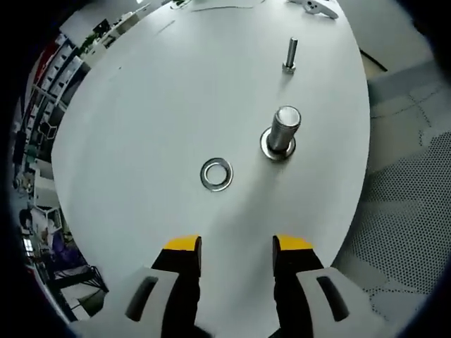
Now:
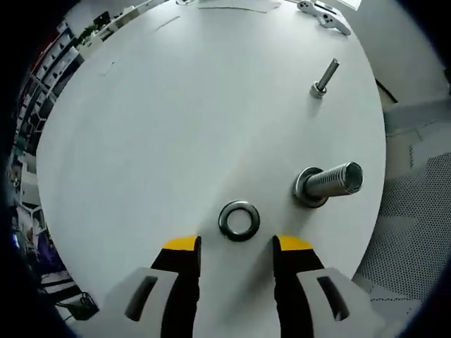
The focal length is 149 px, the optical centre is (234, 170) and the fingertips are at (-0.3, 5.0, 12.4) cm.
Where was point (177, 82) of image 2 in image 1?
[174, 78]
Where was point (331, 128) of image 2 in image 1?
[302, 98]
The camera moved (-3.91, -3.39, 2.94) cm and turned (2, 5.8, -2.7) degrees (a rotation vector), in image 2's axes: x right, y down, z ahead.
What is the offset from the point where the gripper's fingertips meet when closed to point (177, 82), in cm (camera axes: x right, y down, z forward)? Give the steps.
Same point in image 1: (174, 78)
Lens distortion: too large to triangulate
Depth by eye ≈ 16.4 cm
Right of the camera ≈ -7.7 cm
Down from the camera ≈ -12.0 cm
Offset = (right, down, depth) - fingertips = (-7.7, -12.0, 16.4) - (-0.3, 5.0, 12.4) = (-7.4, -17.0, 4.0) cm
Would closing now pinch that exact spot? no
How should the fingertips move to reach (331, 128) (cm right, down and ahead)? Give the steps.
Same point in image 1: (302, 98)
Lens distortion: too large to triangulate
Depth by eye ≈ 14.5 cm
Right of the camera ≈ 11.6 cm
Down from the camera ≈ -5.1 cm
Offset = (right, down, depth) - fingertips = (11.6, -5.1, 14.5) - (-0.3, 5.0, 12.4) = (11.9, -10.1, 2.1) cm
Would closing now pinch that exact spot? no
